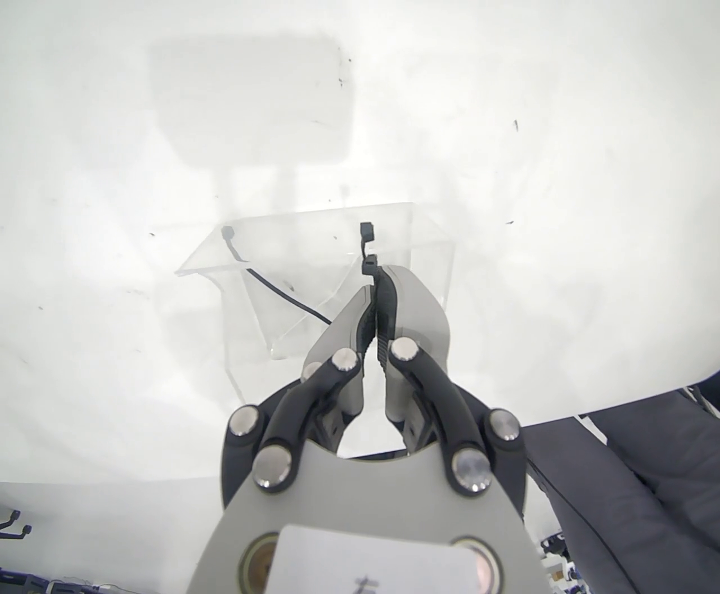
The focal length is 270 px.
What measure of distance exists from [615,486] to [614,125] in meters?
0.689

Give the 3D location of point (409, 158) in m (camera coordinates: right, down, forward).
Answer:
(0.017, -0.054, 0.116)

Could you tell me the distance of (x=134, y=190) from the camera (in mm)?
104

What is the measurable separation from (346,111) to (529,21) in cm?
7.5

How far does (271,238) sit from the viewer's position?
12.5 cm

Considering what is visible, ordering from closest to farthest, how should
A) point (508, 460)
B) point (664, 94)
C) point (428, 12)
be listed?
point (508, 460) < point (428, 12) < point (664, 94)

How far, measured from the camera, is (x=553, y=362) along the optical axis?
219 mm

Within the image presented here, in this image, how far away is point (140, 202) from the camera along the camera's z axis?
106 mm

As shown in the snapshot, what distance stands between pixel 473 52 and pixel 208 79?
3.83 inches

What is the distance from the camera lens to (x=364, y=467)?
0.060 metres

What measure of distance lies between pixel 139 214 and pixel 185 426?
0.158 meters

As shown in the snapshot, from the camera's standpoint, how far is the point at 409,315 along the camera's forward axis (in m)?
0.102

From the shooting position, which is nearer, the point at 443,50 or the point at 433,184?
the point at 443,50

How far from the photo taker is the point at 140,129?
0.093 metres

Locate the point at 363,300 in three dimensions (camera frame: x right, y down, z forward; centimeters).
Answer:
(-0.3, 0.7, 11.8)

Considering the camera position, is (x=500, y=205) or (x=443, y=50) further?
(x=500, y=205)

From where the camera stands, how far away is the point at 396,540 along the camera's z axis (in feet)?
0.153
